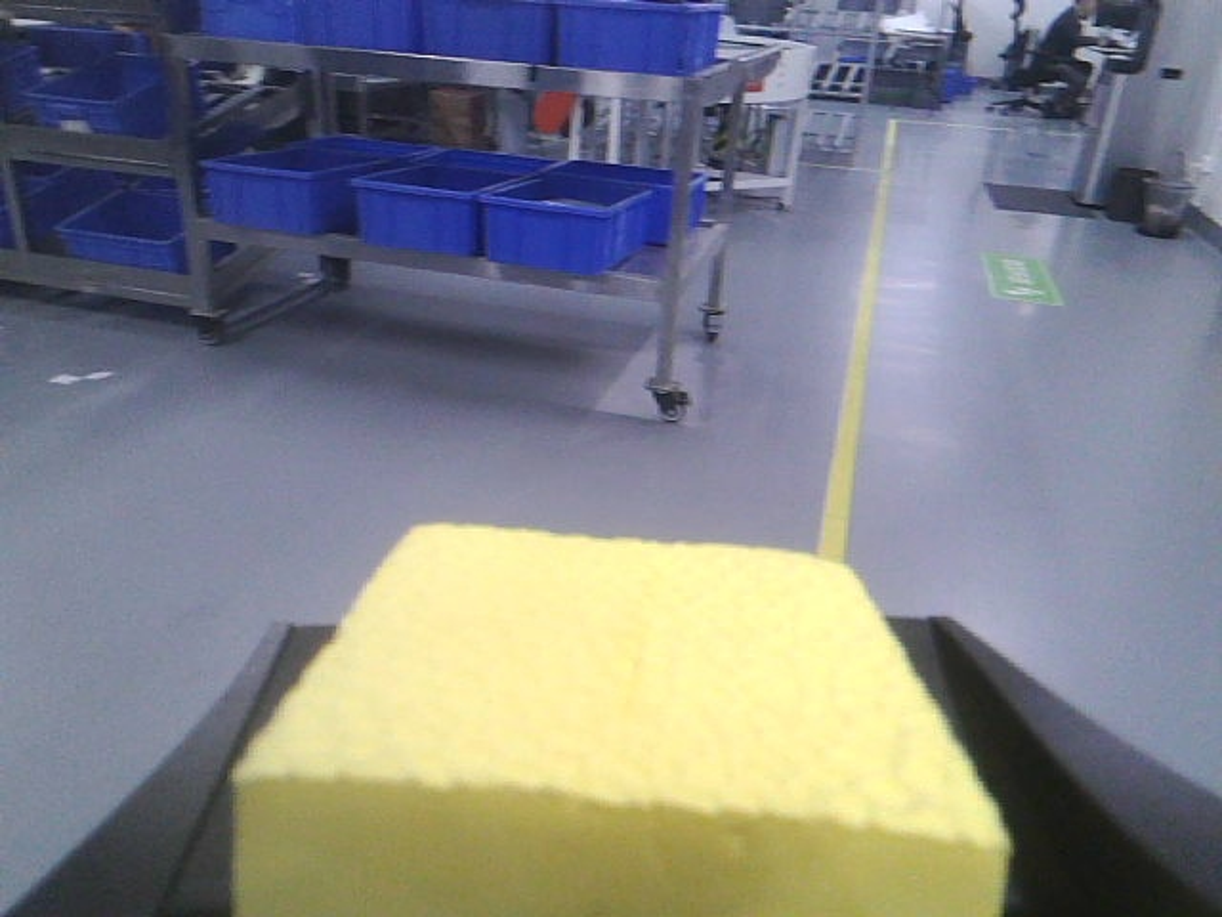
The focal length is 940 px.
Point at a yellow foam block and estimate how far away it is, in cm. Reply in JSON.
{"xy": [631, 707], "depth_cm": 8.2}
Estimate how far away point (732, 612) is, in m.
0.10
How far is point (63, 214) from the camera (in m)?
3.26
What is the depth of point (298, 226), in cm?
262.3
